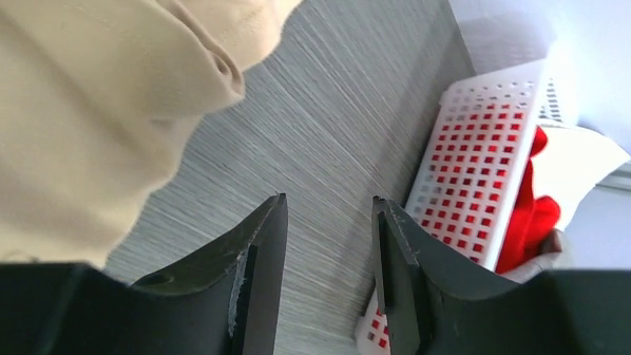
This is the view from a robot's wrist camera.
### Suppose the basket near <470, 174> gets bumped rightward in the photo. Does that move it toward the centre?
no

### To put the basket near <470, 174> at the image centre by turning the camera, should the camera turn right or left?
right

